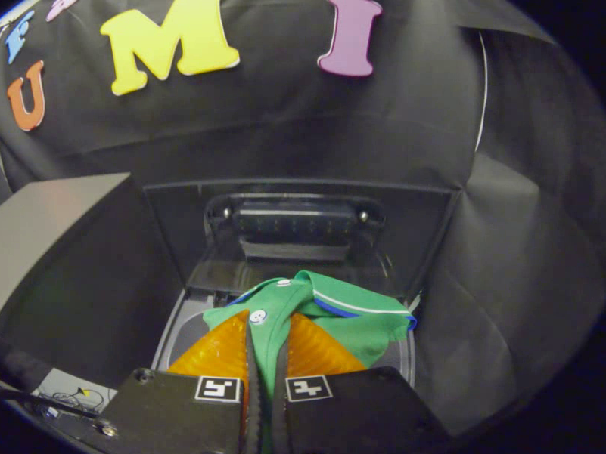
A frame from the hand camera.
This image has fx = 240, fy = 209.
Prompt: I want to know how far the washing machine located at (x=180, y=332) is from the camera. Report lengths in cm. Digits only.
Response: 31.5

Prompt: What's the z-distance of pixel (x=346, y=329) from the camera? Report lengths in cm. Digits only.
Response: 12.4

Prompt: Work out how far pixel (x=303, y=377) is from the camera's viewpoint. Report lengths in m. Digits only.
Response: 0.071

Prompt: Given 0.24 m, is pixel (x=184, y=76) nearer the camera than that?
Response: no

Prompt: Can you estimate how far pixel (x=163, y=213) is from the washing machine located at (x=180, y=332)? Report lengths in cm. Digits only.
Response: 22.0

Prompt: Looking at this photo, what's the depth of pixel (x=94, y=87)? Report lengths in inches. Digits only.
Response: 14.2

